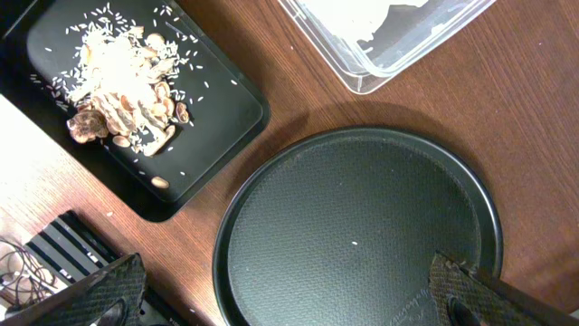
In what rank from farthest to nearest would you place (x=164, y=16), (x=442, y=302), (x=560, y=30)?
(x=560, y=30), (x=164, y=16), (x=442, y=302)

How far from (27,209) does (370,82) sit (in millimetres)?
435

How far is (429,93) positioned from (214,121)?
25.2 cm

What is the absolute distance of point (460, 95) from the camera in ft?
1.13

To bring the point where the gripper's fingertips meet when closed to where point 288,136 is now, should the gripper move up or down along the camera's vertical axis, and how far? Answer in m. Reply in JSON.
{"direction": "up", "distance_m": 0.066}

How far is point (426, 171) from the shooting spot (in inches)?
14.21

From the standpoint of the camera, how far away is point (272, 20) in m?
0.32

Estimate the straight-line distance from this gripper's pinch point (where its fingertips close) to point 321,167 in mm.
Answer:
264

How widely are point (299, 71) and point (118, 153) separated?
0.23 meters

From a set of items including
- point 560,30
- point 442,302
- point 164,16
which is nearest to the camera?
point 442,302

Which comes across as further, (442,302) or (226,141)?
(226,141)

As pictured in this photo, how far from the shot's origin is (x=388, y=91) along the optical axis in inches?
13.42

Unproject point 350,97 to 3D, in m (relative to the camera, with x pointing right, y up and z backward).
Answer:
(0.070, 0.076, -0.340)

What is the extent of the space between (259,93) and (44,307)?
0.918 ft

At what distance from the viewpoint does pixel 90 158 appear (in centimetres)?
32.2

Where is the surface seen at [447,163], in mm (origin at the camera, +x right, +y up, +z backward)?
(188, 0, -351)

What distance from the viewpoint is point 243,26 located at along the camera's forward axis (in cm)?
31.9

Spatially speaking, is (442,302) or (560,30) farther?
(560,30)

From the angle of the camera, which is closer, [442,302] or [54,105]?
[442,302]

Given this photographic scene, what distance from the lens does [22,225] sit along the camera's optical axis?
355 mm

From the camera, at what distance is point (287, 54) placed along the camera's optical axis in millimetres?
327

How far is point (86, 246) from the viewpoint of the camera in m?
0.35

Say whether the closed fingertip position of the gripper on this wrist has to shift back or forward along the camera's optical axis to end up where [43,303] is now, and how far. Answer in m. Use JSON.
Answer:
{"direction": "back", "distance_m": 0.032}

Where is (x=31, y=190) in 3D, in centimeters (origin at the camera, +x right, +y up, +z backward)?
(-30.9, -3.2, -34.7)

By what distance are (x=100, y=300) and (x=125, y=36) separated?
1.057 ft

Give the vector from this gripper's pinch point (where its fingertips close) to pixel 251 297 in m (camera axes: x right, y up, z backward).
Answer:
(-0.050, -0.144, -0.292)

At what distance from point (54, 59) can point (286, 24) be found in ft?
0.84
